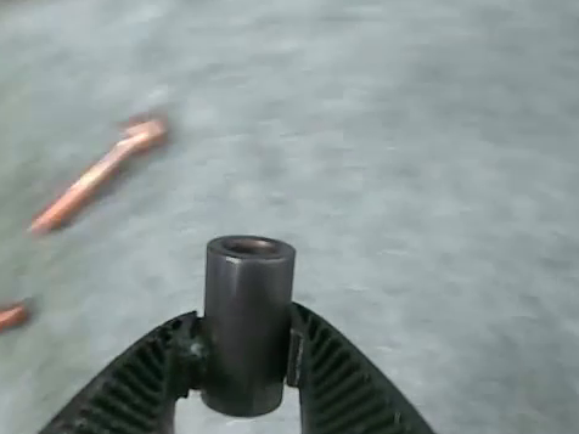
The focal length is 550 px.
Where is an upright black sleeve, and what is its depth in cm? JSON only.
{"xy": [248, 285], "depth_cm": 11.3}
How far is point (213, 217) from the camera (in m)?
0.262
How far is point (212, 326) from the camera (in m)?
0.119
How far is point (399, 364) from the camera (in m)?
0.266
